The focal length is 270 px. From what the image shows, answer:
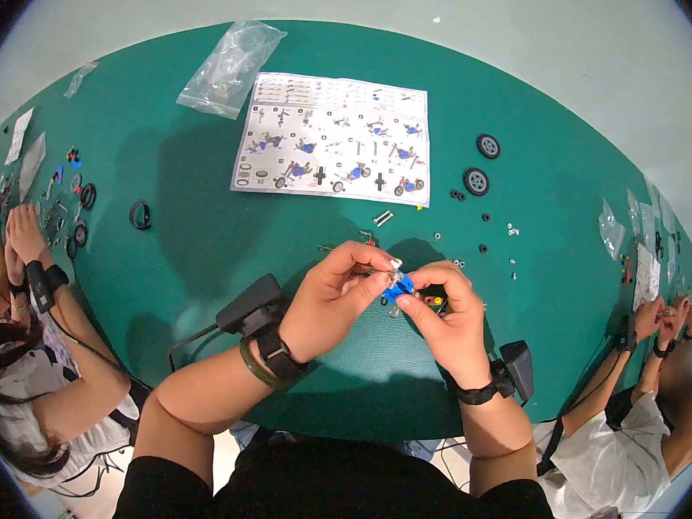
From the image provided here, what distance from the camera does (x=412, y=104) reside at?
0.30m

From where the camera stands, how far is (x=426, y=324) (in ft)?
0.79

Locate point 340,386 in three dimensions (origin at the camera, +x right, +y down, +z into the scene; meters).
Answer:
(-0.007, 0.154, 0.298)

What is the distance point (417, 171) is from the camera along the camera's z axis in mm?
298

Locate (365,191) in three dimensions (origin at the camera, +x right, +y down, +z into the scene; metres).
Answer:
(0.022, -0.075, 0.291)

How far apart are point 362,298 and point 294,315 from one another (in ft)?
0.20

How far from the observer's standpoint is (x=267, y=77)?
0.906 feet

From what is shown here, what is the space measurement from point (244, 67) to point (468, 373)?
46.4 cm

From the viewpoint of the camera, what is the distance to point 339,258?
0.22m

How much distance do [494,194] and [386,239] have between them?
0.533 feet

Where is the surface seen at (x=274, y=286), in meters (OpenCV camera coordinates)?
(-0.066, 0.026, 0.242)

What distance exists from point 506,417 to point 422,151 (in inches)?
13.74

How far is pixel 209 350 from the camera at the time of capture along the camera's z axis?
0.28 metres

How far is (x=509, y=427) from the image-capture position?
0.24m

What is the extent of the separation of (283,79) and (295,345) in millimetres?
313

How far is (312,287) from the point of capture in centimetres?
22.3

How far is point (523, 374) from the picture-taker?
212mm

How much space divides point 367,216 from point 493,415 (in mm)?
283
